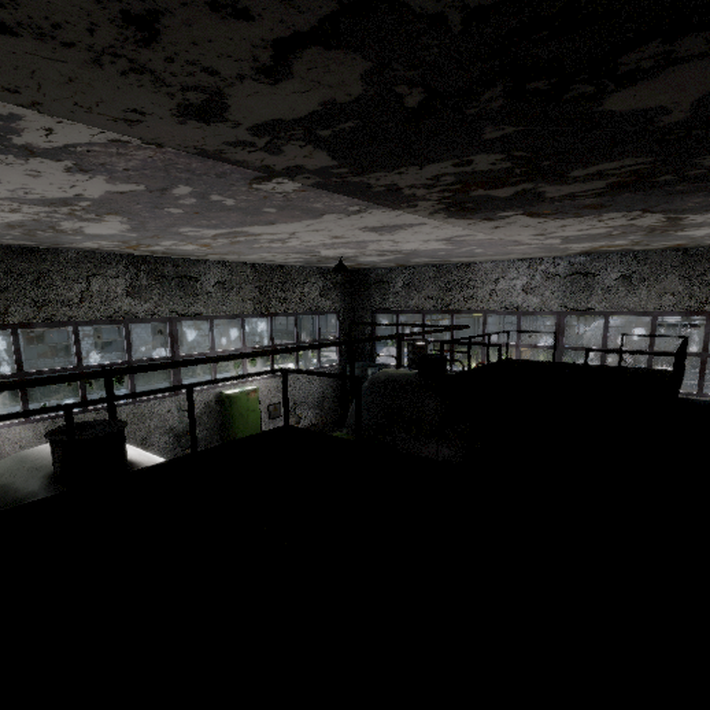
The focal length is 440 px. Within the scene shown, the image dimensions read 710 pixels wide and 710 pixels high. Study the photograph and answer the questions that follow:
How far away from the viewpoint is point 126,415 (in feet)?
41.7

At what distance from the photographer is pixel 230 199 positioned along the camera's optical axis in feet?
20.0

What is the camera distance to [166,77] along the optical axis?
2.82 meters

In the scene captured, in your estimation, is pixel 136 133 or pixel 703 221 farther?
pixel 703 221

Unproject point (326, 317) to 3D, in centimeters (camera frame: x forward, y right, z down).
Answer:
(6552, -422, -550)

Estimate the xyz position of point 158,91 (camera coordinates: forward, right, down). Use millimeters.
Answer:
(2993, -1300, -1735)

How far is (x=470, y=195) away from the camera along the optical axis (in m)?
6.03

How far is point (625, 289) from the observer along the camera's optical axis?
13847 millimetres

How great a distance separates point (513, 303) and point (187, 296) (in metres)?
11.2

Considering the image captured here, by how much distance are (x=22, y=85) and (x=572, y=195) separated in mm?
6030

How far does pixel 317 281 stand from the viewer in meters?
18.6

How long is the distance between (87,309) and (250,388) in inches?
223

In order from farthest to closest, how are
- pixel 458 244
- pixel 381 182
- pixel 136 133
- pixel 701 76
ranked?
pixel 458 244
pixel 381 182
pixel 136 133
pixel 701 76

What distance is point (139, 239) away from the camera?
972cm

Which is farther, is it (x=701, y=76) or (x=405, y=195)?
(x=405, y=195)

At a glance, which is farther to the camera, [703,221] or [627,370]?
[627,370]

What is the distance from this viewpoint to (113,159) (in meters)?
4.37

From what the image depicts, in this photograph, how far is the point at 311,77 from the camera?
2.84m

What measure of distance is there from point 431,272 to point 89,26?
16365 millimetres

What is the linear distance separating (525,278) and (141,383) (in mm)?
26865

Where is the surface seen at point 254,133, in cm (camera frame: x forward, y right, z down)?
(375, -84, -183)

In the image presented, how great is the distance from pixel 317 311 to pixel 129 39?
16.3 metres

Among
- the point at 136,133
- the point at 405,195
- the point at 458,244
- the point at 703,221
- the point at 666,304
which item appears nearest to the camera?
the point at 136,133
